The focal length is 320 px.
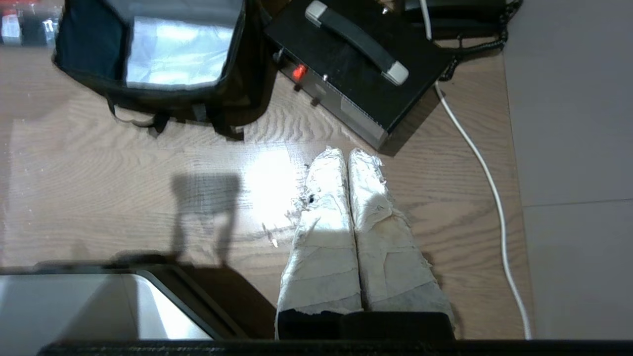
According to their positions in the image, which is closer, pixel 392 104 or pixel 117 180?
pixel 392 104

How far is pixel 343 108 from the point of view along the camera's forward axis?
1.879 feet

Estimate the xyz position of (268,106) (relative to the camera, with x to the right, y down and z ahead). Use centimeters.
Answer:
(-10.3, -15.7, 67.2)

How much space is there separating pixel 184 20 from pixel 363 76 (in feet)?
1.42

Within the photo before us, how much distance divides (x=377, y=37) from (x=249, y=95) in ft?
0.85

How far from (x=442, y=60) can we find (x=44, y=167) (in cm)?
81.5

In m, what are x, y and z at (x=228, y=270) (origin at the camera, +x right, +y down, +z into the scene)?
(-0.176, 0.179, 0.636)

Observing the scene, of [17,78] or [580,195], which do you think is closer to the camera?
[580,195]

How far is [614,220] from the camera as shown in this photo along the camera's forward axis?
1.390ft

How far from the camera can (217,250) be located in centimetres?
64.1

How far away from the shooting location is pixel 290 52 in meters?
0.53

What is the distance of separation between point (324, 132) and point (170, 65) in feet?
1.19

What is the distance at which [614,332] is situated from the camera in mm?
437

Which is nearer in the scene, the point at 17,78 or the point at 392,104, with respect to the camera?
the point at 392,104

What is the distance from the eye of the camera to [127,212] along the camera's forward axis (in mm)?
656

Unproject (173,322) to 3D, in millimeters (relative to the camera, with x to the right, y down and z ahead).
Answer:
(-200, 197, 443)

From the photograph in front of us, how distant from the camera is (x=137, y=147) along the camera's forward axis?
2.203 feet

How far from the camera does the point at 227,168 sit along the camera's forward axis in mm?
660

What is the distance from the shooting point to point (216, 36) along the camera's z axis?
2.247ft

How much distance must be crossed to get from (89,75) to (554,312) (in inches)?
34.87

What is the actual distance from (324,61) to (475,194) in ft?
1.30
